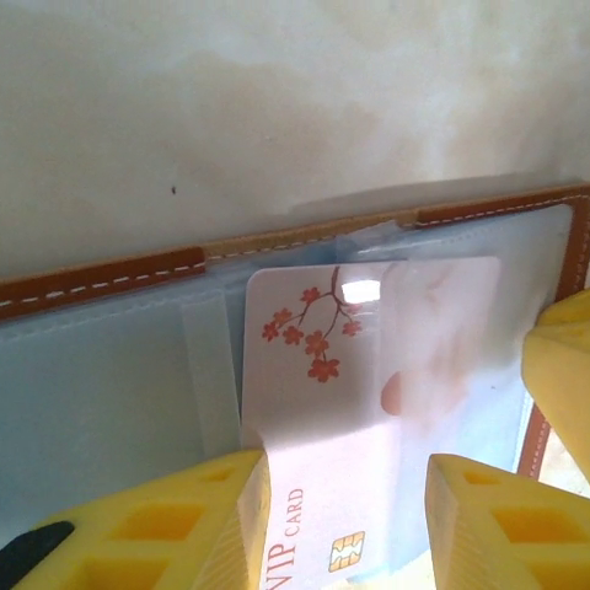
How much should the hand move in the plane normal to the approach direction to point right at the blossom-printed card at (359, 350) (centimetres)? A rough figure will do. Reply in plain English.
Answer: 0 centimetres right and 2 centimetres up.
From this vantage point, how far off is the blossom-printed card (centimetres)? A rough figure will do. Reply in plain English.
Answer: 10 centimetres from the camera.
